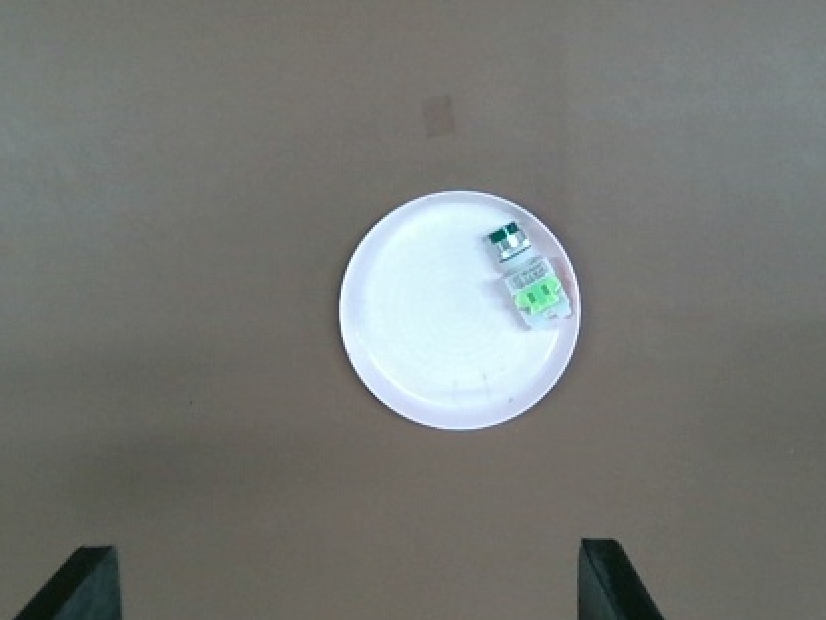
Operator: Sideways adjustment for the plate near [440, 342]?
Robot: Maybe 38 mm right.
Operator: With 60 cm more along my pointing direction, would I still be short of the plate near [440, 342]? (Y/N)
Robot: N
